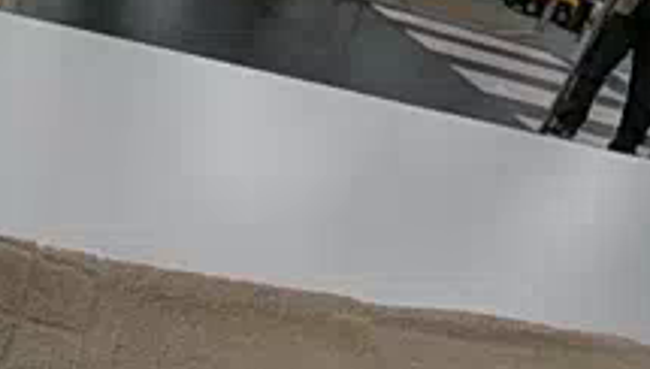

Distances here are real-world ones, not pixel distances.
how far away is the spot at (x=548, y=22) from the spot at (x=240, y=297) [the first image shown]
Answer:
Looks like 6193 mm.
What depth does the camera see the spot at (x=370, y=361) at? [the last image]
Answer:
335 mm.
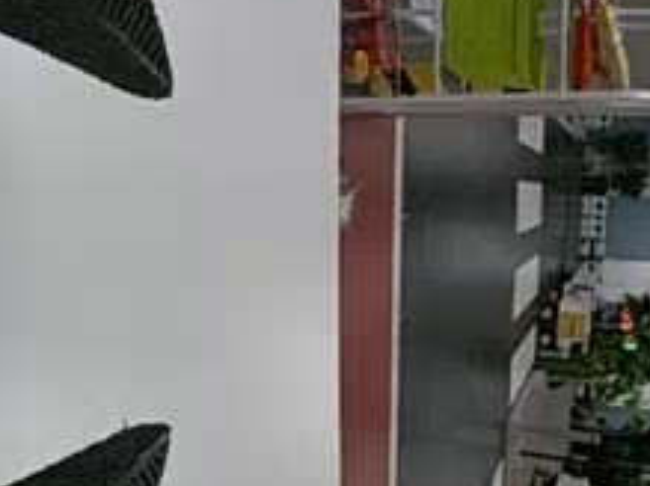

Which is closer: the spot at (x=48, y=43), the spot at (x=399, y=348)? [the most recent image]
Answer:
It's the spot at (x=48, y=43).
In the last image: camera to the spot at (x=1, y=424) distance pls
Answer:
Close to 301 mm.
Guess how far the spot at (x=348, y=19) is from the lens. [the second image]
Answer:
Approximately 1499 mm.
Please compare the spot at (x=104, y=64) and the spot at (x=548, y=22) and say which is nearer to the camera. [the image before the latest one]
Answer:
Should be the spot at (x=104, y=64).
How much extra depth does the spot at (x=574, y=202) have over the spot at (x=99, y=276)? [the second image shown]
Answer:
7571 mm farther.
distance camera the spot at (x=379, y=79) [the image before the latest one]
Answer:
3993 mm, roughly.
